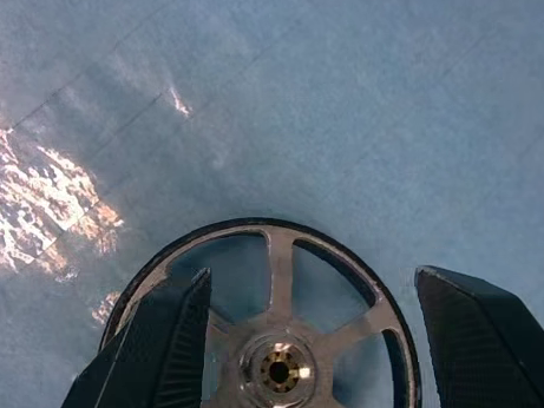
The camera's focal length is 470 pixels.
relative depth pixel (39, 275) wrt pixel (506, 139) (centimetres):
-5.3
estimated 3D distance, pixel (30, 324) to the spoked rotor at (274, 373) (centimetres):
6.0
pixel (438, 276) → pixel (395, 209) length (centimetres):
5.6
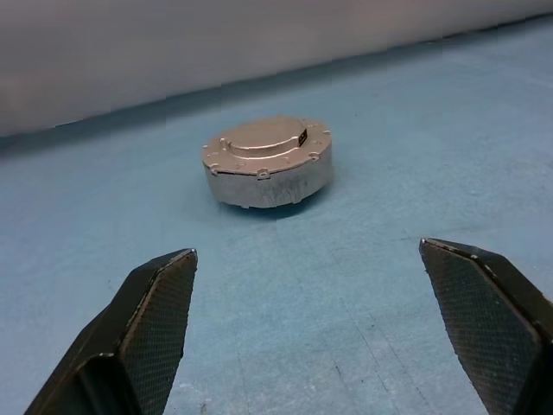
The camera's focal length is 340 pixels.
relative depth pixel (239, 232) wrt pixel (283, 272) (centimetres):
3.6
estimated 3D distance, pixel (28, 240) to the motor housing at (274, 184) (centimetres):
24.2
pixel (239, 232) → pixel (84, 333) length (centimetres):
19.2
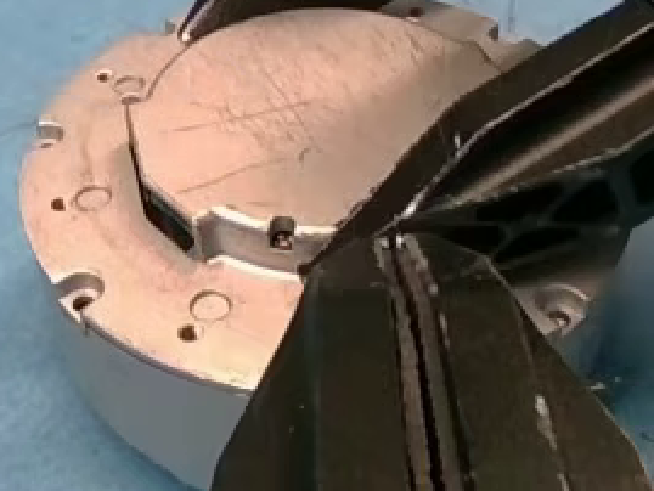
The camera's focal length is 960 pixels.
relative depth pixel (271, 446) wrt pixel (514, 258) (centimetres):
-4.2
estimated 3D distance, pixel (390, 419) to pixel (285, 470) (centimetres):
0.8
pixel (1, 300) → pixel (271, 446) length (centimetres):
13.5
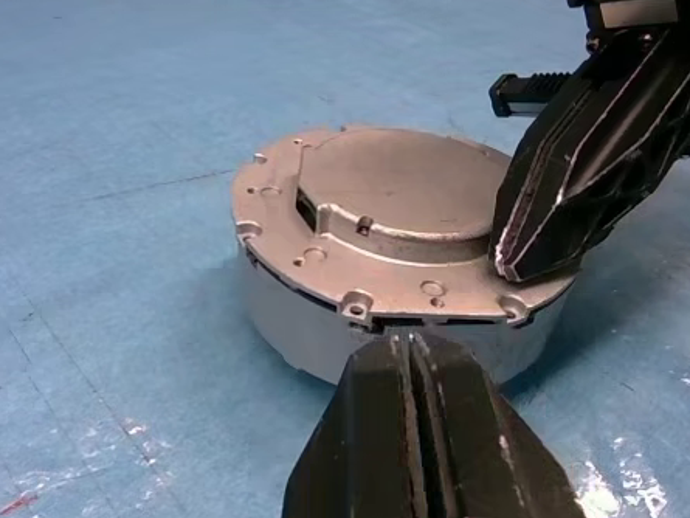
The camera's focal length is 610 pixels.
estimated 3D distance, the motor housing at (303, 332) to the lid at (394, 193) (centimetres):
4.4
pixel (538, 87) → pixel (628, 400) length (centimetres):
9.5
